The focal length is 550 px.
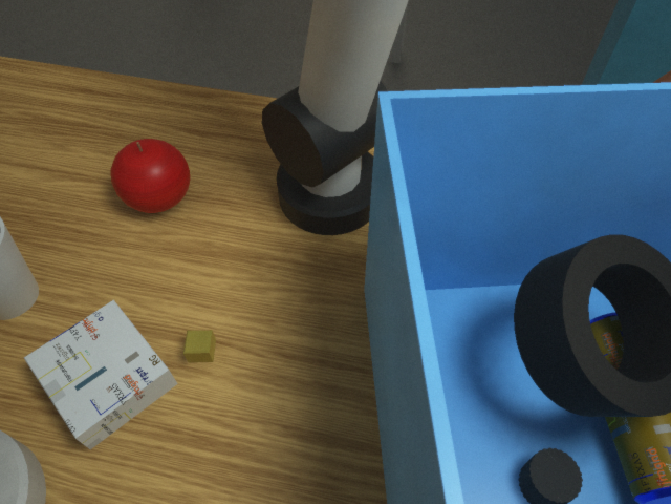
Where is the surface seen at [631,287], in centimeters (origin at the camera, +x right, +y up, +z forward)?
(20.7, -2.4, 37.4)

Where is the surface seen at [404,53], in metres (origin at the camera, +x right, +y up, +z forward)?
(0.283, 0.815, 2.229)

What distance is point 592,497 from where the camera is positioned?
390 millimetres

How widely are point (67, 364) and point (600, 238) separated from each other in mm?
396

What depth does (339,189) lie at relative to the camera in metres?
0.509

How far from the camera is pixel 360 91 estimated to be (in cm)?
40.4

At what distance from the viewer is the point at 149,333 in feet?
1.555

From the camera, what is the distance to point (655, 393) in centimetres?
32.8

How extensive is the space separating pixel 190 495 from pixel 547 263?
0.991 ft

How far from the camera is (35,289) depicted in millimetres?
490

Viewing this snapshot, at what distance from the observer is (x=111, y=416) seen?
0.408 meters

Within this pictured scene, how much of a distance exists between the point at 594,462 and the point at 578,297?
0.158 meters

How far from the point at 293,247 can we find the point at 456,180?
0.201 metres

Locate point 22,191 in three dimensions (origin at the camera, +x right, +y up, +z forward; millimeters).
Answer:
(-318, 62, 568)

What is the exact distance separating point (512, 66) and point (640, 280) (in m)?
2.033

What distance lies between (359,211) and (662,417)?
0.292 metres

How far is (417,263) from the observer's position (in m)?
0.248

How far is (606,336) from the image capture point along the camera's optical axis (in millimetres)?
413
